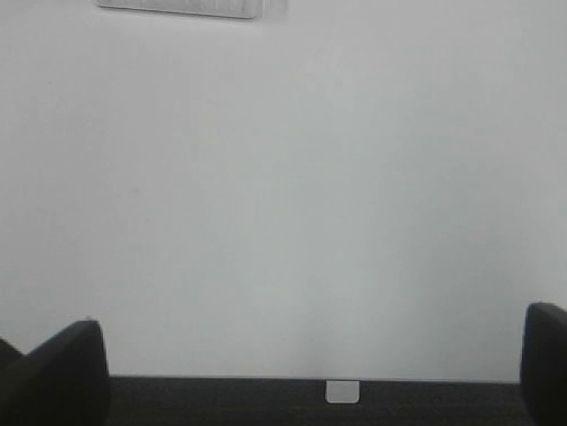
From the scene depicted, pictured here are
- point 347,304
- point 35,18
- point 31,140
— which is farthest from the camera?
point 35,18

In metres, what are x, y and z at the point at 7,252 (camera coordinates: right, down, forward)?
(-0.166, 0.024, 0.349)

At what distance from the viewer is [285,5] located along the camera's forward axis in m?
0.425

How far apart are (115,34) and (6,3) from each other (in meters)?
0.081

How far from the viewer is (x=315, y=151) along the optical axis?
38.4cm

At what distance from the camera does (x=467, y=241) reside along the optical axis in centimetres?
36.7

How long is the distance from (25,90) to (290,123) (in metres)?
0.180

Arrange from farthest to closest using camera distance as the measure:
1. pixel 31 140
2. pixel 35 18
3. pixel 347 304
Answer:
pixel 35 18 → pixel 31 140 → pixel 347 304

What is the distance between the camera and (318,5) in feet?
1.401

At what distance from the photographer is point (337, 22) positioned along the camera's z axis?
42.2cm

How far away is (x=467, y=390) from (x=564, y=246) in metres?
0.119

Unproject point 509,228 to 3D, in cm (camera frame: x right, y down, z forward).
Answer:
(15.2, 1.0, 37.3)

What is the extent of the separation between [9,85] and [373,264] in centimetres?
27.1

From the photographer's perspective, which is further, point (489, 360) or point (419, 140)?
point (419, 140)

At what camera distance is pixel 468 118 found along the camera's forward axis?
1.313 feet

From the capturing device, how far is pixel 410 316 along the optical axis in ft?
1.142

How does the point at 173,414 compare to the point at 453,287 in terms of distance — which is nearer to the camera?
the point at 173,414

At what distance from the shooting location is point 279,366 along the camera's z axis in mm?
334

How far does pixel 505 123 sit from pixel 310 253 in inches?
6.89

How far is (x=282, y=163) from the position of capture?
379mm

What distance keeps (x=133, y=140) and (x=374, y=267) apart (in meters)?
0.180

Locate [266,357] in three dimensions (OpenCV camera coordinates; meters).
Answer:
(-0.010, 0.085, 0.335)

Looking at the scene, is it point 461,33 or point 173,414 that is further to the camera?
point 461,33
